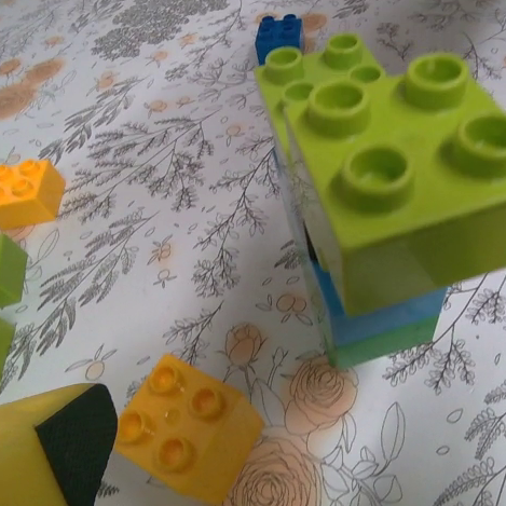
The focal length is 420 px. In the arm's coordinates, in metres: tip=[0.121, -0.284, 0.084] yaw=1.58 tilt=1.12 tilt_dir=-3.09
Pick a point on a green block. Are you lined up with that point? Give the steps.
Green block: at (414, 193)
Going straight down, the gripper lands at: (337, 466)
Gap right in the image ≈ 0.019 m
Gap up in the image ≈ 0.009 m
Image right, in the arm's axes = (cos(yaw), sin(yaw)) = (cos(1.58), sin(1.58)) = (-0.009, 1.000)
Image up, in the arm's axes = (-sin(yaw), cos(yaw)) = (-1.000, -0.009)
Move = gap right × image right + gap up × image up = 0.019 × (-0.009, 1.000) + 0.009 × (-1.000, -0.009) = (-0.009, 0.019) m
Target = tip + move = (0.121, -0.284) + (-0.009, 0.019) = (0.112, -0.265) m
Distance to move = √((-0.009)² + 0.019²) = 0.021 m
Lined up (within 0.02 m)? 0.021 ≥ 0.02, so no
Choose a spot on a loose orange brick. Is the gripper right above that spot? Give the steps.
Loose orange brick: at (181, 425)
Going straight down, the gripper lands at: (337, 466)
Gap right in the image ≈ -0.044 m
Gap up in the image ≈ 0.005 m
Image right, in the arm's axes = (cos(yaw), sin(yaw)) = (cos(1.58), sin(1.58)) = (-0.009, 1.000)
Image up, in the arm's axes = (-sin(yaw), cos(yaw)) = (-1.000, -0.009)
Move = gap right × image right + gap up × image up = -0.044 × (-0.009, 1.000) + 0.005 × (-1.000, -0.009) = (-0.005, -0.044) m
Target = tip + move = (0.121, -0.284) + (-0.005, -0.044) = (0.116, -0.328) m
Distance to move = √((-0.005)² + (-0.044)²) = 0.044 m
Lined up (within 0.02 m)? 0.044 ≥ 0.02, so no
